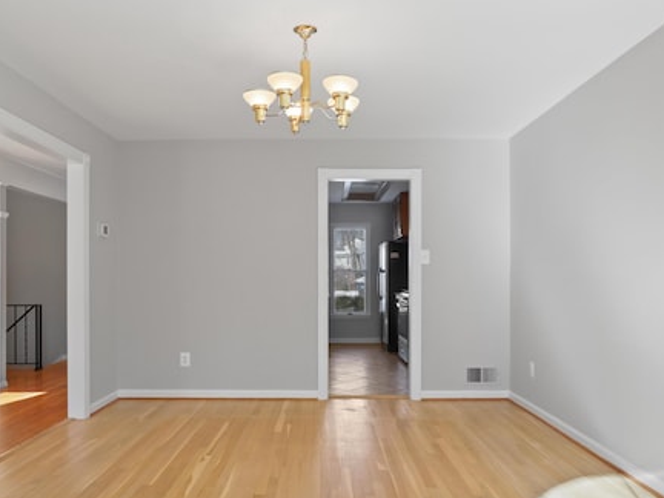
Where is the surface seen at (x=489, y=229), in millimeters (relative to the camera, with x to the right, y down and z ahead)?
(1549, -178, 5387)

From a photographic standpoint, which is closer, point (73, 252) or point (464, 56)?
point (464, 56)

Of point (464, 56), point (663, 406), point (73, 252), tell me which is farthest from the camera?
point (73, 252)

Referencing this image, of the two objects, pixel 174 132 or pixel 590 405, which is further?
pixel 174 132

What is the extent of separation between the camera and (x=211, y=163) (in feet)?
17.7

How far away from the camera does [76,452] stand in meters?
3.56

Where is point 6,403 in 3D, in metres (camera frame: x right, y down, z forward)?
(-3.17, 1.51, 5.05)

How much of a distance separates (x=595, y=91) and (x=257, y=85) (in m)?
2.33

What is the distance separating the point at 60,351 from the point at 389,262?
205 inches

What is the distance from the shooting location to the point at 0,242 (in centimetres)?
599

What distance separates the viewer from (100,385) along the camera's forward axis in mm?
4832

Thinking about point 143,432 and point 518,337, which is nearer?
point 143,432

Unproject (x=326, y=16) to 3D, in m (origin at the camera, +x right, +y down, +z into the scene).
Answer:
(-0.03, -1.23, 2.97)

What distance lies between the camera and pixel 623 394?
10.9ft

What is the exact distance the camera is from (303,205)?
17.6 feet

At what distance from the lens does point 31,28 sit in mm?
3054

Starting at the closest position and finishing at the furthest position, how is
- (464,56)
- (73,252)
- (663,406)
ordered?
(663,406), (464,56), (73,252)

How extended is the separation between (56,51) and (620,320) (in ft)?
12.7

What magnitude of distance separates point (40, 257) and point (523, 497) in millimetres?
7322

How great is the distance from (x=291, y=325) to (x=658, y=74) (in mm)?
3539

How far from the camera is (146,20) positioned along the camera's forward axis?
2.98 m

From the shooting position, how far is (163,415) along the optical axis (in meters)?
4.55

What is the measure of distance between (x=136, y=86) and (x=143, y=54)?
598 mm
